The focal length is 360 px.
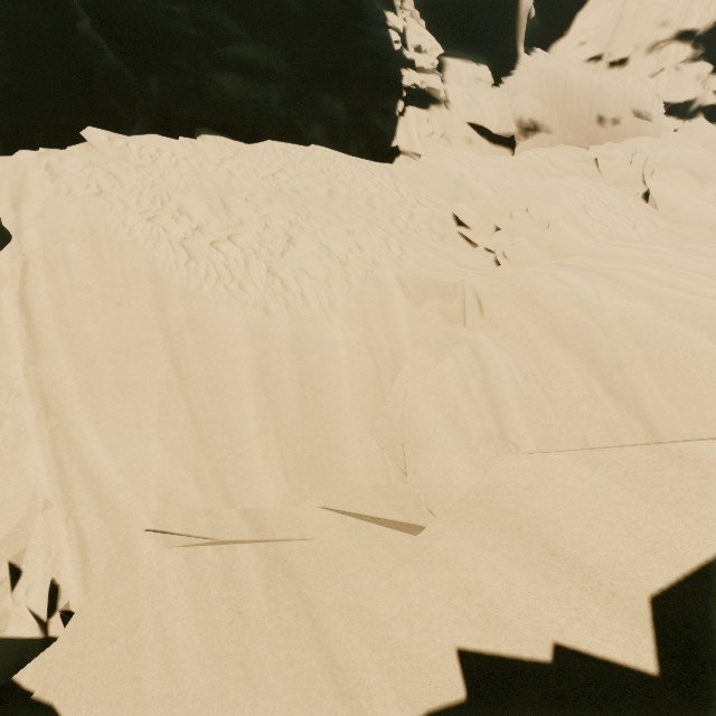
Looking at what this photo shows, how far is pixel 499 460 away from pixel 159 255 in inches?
245

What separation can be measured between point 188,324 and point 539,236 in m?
8.05

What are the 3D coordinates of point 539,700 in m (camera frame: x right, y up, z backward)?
(1.05, -1.97, -2.06)

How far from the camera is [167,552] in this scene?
370cm

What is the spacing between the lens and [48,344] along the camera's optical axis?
5.71m

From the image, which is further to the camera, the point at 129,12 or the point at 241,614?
the point at 129,12

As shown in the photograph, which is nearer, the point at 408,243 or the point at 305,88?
the point at 408,243

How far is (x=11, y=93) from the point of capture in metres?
14.2

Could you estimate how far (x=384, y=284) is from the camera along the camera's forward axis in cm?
735

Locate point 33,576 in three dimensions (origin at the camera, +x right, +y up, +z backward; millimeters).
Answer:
(-4575, -3079, -5039)

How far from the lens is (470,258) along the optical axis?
942 centimetres

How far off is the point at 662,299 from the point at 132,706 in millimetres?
7505

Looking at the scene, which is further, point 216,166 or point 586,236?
point 216,166

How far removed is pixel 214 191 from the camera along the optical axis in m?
8.37

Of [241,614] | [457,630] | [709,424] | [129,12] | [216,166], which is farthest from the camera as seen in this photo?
[129,12]

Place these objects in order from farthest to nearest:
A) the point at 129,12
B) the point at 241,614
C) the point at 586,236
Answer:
the point at 129,12 > the point at 586,236 > the point at 241,614

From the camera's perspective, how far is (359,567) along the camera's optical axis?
3.23 meters

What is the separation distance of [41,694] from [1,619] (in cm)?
237

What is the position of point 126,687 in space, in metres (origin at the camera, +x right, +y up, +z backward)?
(-1.85, -2.64, -2.87)

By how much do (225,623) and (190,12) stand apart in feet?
65.7

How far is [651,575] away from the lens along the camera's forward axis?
230cm

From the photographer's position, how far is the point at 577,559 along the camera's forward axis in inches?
99.0

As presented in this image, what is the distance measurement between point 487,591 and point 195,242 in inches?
271
